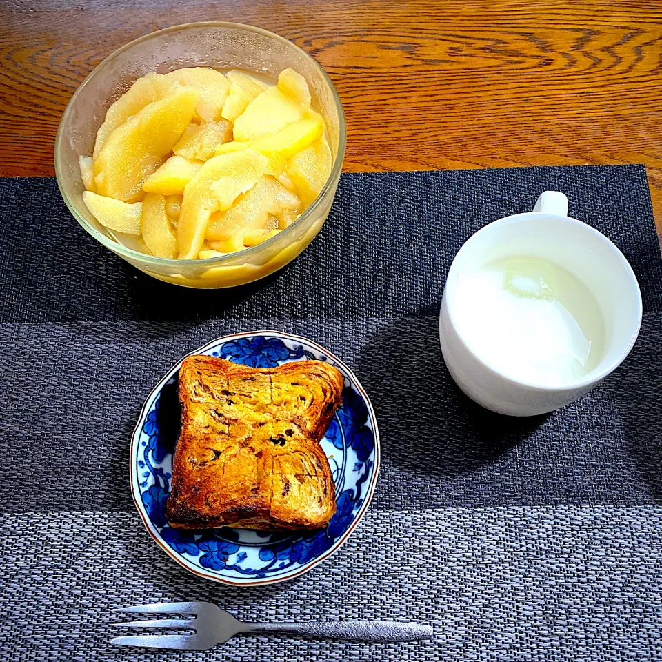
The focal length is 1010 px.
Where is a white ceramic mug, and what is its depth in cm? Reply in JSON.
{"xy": [567, 255], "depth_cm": 46.2}
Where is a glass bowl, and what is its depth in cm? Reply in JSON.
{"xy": [177, 57], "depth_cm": 54.0}
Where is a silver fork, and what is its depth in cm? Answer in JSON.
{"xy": [229, 627], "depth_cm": 45.0}
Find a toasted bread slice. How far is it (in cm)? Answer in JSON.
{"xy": [254, 445], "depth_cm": 45.1}
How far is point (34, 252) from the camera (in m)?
0.534
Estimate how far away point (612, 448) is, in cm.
48.3
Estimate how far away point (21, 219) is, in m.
0.543
